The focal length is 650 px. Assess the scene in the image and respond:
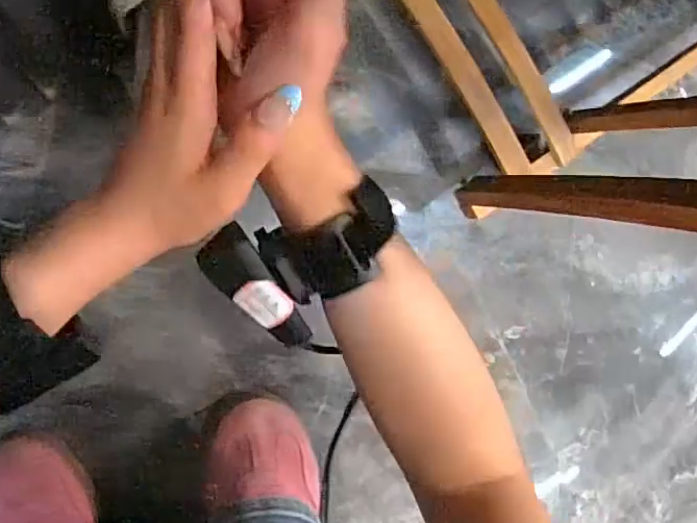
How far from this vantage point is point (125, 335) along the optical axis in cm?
48.6

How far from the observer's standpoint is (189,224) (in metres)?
0.287

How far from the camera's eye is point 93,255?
0.931 feet

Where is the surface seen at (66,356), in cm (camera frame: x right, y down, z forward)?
(-15.1, 4.9, 31.9)

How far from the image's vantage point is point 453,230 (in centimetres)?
56.7

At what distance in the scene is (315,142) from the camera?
292 mm

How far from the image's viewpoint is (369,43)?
0.516 m

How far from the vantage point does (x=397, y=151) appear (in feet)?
1.793

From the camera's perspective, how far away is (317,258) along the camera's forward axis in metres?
0.313

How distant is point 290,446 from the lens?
50.3 cm

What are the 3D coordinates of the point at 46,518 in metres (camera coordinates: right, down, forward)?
(-0.232, 0.201, 0.434)
